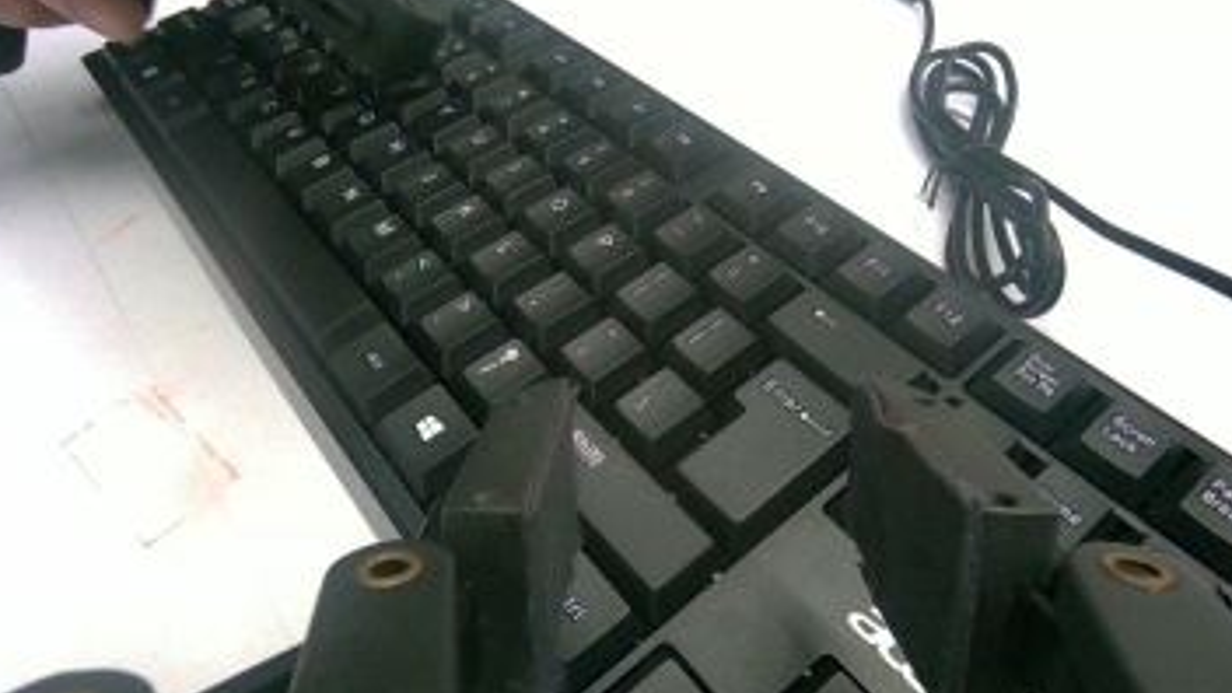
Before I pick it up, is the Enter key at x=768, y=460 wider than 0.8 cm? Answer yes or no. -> yes
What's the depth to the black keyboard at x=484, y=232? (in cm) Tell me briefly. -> Maybe 18.7 cm.
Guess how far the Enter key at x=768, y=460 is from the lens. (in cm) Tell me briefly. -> It's 14.3 cm away.
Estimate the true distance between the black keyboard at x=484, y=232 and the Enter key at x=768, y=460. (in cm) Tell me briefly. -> 9.3 cm or so.
